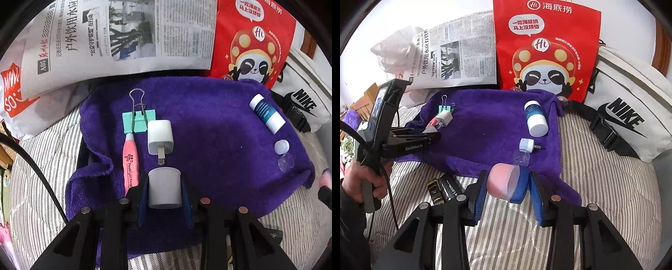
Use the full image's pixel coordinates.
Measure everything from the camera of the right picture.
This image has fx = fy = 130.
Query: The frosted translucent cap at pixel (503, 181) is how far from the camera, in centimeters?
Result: 10.4cm from the camera.
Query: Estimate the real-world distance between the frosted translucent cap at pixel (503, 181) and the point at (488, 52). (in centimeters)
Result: I get 27.7cm.
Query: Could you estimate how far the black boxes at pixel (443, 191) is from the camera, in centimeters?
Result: Roughly 18.1cm.
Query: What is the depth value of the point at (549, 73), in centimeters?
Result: Estimated at 25.1cm.
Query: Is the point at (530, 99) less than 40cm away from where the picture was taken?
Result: Yes
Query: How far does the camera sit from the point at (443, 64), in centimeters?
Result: Roughly 26.3cm from the viewpoint.
